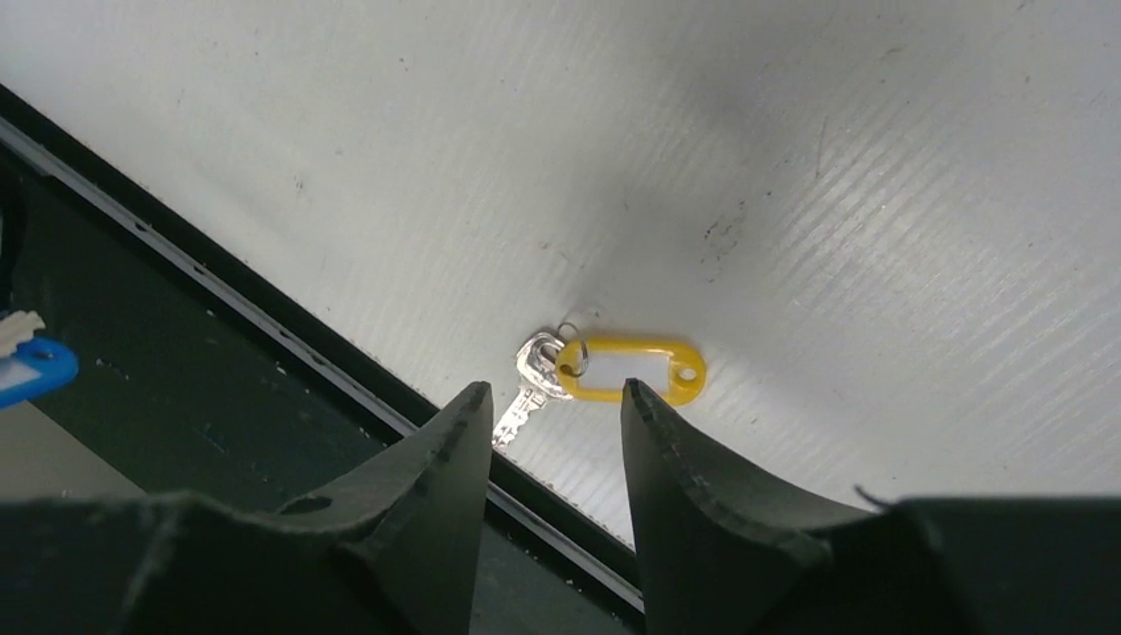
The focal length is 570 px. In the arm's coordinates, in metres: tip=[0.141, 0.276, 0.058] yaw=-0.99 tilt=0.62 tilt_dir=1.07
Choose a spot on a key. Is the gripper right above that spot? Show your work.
Key: pixel (533, 389)
Spot straight below the gripper: (596, 337)
Offset right in the image ≈ -0.022 m
Offset up in the image ≈ -0.023 m
Image right, in the arm's axes = (cos(yaw), sin(yaw)) = (cos(-0.99), sin(-0.99)) = (0.549, -0.836)
Image up, in the arm's axes = (-sin(yaw), cos(yaw)) = (0.836, 0.549)
Move = offset right * image right + offset up * image up = -0.022 * (0.549, -0.836) + (-0.023) * (0.836, 0.549) = (-0.031, 0.006) m
Target = tip + move = (0.141, 0.276) + (-0.031, 0.006) = (0.110, 0.282) m
Length of the move = sqrt((-0.031)^2 + 0.006^2) = 0.032 m
Lined up (within 0.02 m)? 0.032 >= 0.02, so no
